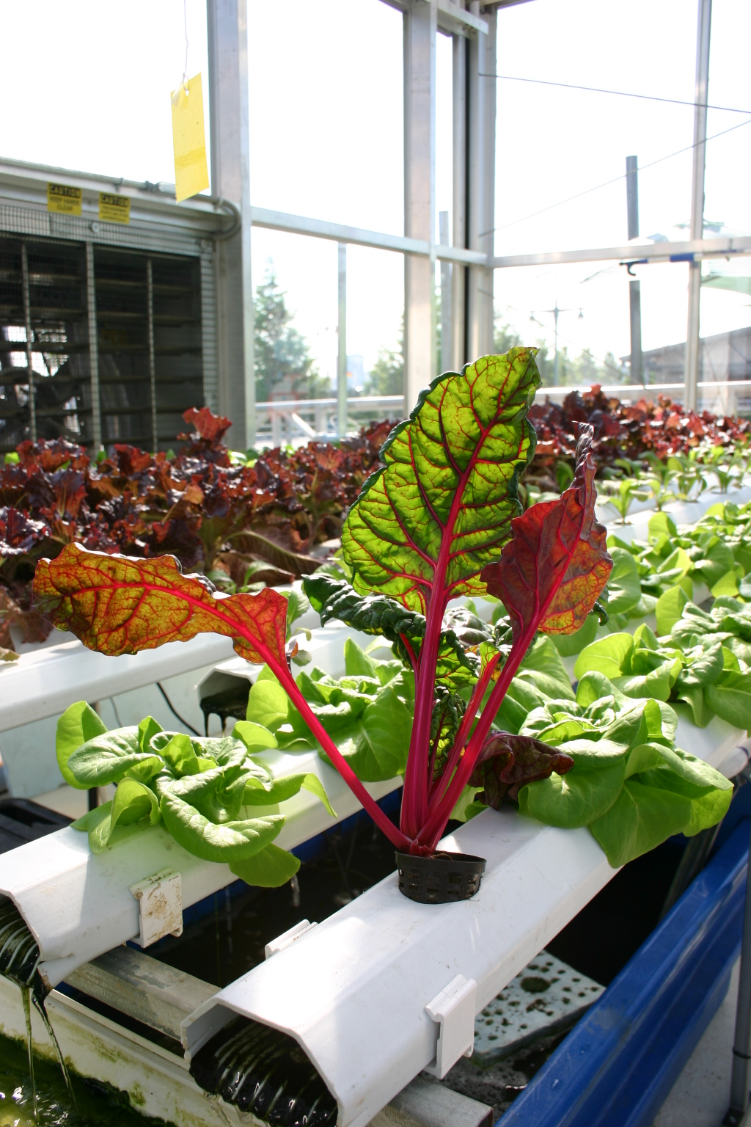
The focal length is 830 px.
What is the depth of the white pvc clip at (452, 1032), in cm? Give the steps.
Edges: (451, 980), (446, 1073)
Physical size: about 5.6 cm
Apparent size = sqrt((451 - 446)^2 + (1073 - 980)^2) = 93 px
Distance from the camera = focal length * physical size / apparent size = 830 * 5.6 / 93 = 50.0 cm
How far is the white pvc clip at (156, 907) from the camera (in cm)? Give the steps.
Edges: (169, 867), (142, 947)
Physical size: about 6.2 cm
Apparent size = sqrt((169 - 142)^2 + (947 - 867)^2) = 84 px
Distance from the camera = focal length * physical size / apparent size = 830 * 6.2 / 84 = 61.3 cm
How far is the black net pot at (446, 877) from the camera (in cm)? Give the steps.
Edges: (395, 862), (485, 862)
Physical size: about 6.5 cm
Apparent size = 485 - 395 = 90 px
Distance from the camera = focal length * physical size / apparent size = 830 * 6.5 / 90 = 59.9 cm
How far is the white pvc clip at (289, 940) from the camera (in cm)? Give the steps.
Edges: (265, 955), (316, 922)
Physical size: about 4.3 cm
Apparent size = sqrt((316 - 265)^2 + (955 - 922)^2) = 61 px
Distance from the camera = focal length * physical size / apparent size = 830 * 4.3 / 61 = 58.5 cm
